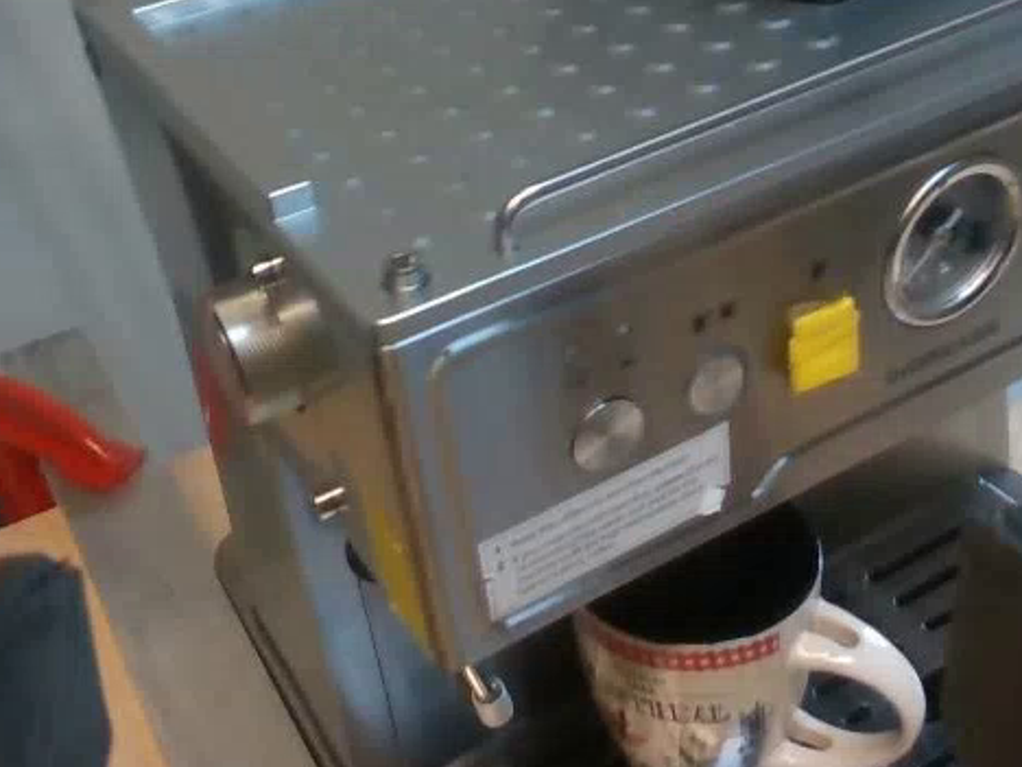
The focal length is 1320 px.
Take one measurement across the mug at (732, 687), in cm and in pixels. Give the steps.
Physical span ~ 9.1 cm
Edge pixels: (621, 747), (860, 620)
Apparent span = sqrt((860 - 621)**2 + (747 - 620)**2) = 271 px
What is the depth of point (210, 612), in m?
0.581
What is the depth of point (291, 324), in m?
0.293
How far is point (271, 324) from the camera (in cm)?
29.6
